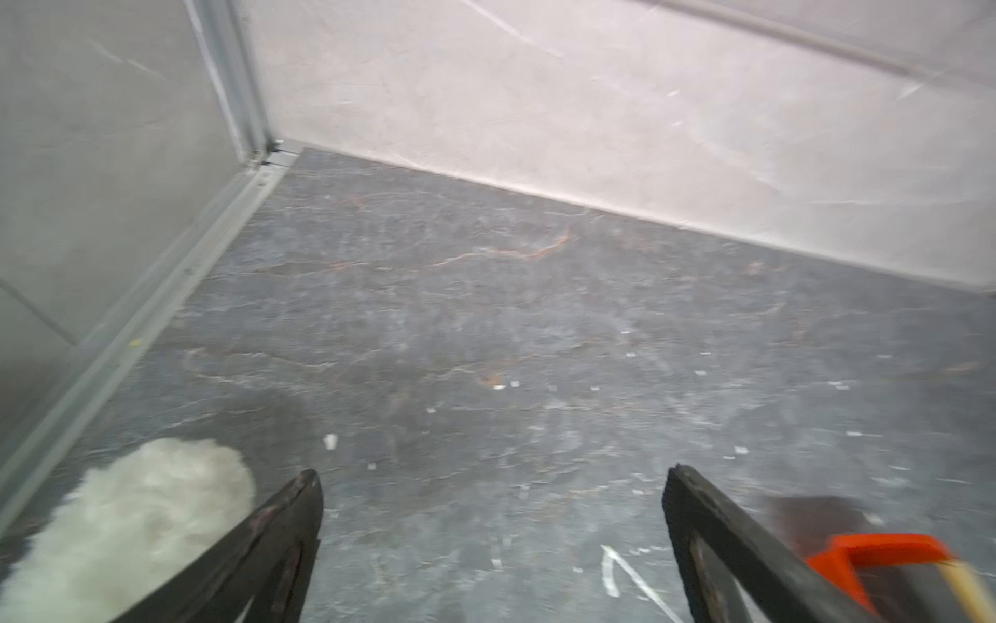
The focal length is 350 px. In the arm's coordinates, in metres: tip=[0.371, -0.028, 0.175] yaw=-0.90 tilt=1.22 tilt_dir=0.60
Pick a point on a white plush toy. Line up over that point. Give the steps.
White plush toy: at (146, 506)
Spot straight below the gripper: (447, 577)
Error right in the picture ≈ -0.125 m
Error up in the picture ≈ 0.011 m
Picture right, in the arm's axes = (cos(yaw), sin(yaw)) = (cos(-0.90), sin(-0.90)) = (0.622, -0.783)
Picture up, in the arm's axes = (-sin(yaw), cos(yaw)) = (0.783, 0.622)
Move = error right × picture right + error up × picture up = -0.125 × (0.622, -0.783) + 0.011 × (0.783, 0.622) = (-0.069, 0.105) m
New position = tip + move = (0.371, -0.028) + (-0.069, 0.105) = (0.302, 0.077) m
Length of the move = √((-0.069)² + 0.105²) = 0.126 m
Already lined up (within 0.02 m)? 0.126 ≥ 0.02, so no
